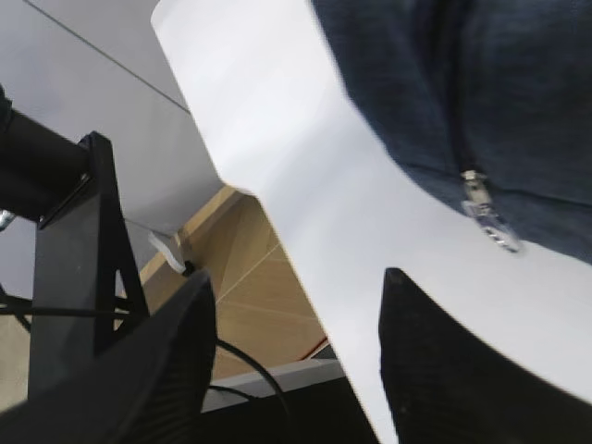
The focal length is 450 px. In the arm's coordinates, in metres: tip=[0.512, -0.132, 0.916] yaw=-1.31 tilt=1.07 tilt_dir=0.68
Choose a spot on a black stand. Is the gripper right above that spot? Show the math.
Black stand: at (84, 232)
Going straight down, the gripper lands at: (469, 372)
Gap right in the picture ≈ -0.367 m
Gap up in the picture ≈ 0.177 m
Picture right, in the arm's axes = (cos(yaw), sin(yaw)) = (cos(-1.31), sin(-1.31)) = (0.258, -0.966)
Picture up, in the arm's axes = (-sin(yaw), cos(yaw)) = (0.966, 0.258)
Move = gap right × picture right + gap up × picture up = -0.367 × (0.258, -0.966) + 0.177 × (0.966, 0.258) = (0.076, 0.400) m
Target = tip + move = (0.512, -0.132) + (0.076, 0.400) = (0.588, 0.268) m
Length of the move = √(0.076² + 0.400²) = 0.407 m
Lined up (within 0.02 m)? 0.407 ≥ 0.02, so no
